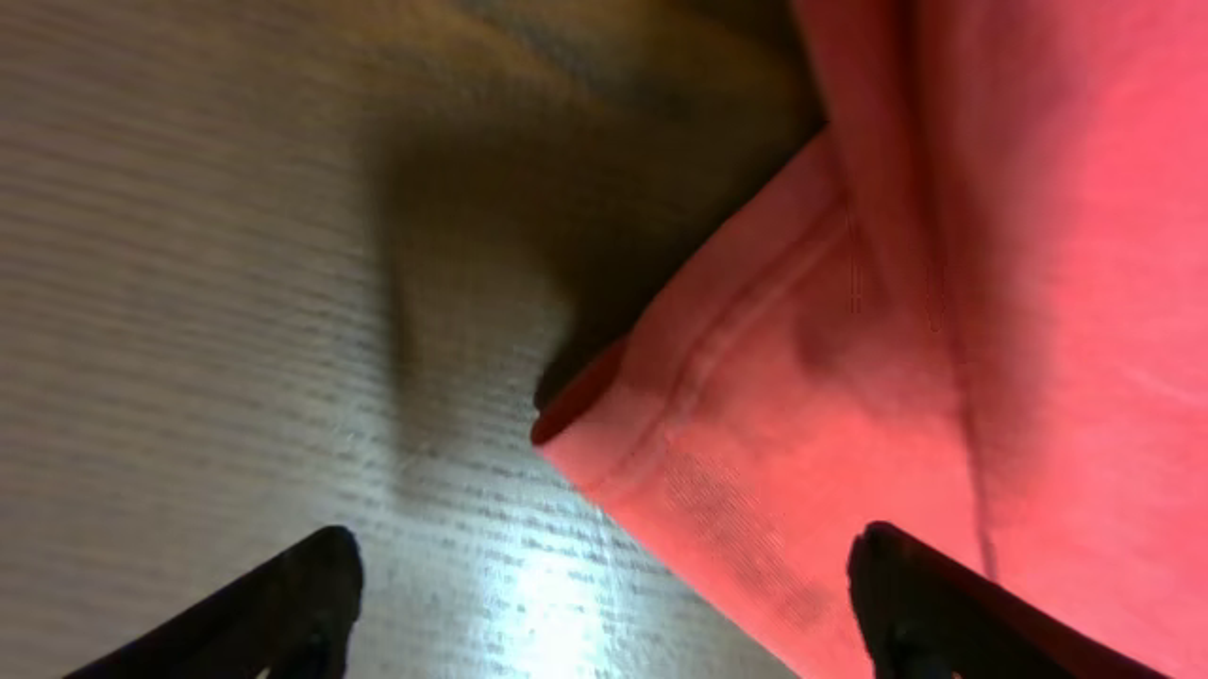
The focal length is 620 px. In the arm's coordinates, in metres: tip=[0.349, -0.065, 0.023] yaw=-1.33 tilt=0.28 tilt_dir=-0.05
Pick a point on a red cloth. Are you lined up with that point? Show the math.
Red cloth: pixel (912, 359)
Where the gripper would land: (593, 488)
Gap right in the picture: about 0.065 m
Gap up in the picture: about 0.024 m
Picture right, in the arm's axes = (cos(yaw), sin(yaw)) = (cos(-1.33), sin(-1.33)) = (0.238, -0.971)
Picture up, in the arm's axes = (-sin(yaw), cos(yaw)) = (0.971, 0.238)
Move = gap right * picture right + gap up * picture up = 0.065 * (0.238, -0.971) + 0.024 * (0.971, 0.238) = (0.039, -0.057) m
New position = tip + move = (0.349, -0.065) + (0.039, -0.057) = (0.388, -0.122) m
Distance to move = sqrt(0.039^2 + (-0.057)^2) = 0.069 m
Lined up (within 0.02 m)? 0.069 >= 0.02, so no
